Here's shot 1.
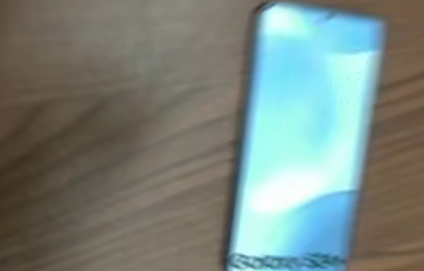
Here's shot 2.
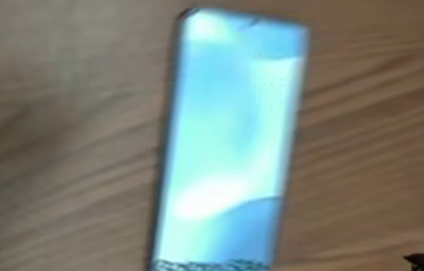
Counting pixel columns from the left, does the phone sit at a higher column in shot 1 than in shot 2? Yes.
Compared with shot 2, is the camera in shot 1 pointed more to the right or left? Left.
